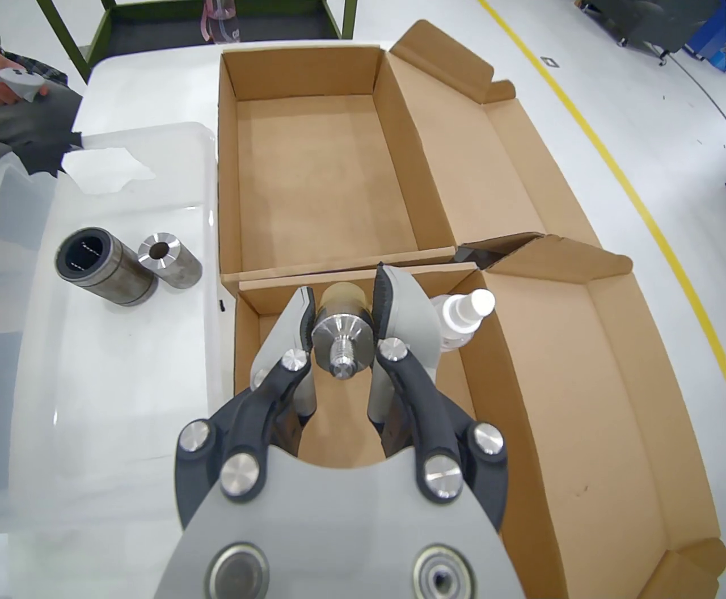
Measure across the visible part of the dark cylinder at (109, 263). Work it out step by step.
Real span ≈ 5.1 cm
Edge pixels: (95, 294), (120, 241)
Apparent span = √((120 − 95)² + (294 − 241)²) = 59 px
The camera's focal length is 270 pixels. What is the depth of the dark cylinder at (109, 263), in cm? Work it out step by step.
Depth = focal length × real span / apparent span = 270 × 5.1 / 59 = 23.3 cm
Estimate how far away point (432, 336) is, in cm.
9.9
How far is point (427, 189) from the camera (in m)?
0.288
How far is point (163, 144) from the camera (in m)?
0.242
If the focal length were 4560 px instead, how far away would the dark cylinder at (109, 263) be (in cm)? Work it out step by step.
Depth = focal length × real span / apparent span = 4560 × 5.1 / 59 = 394.2 cm
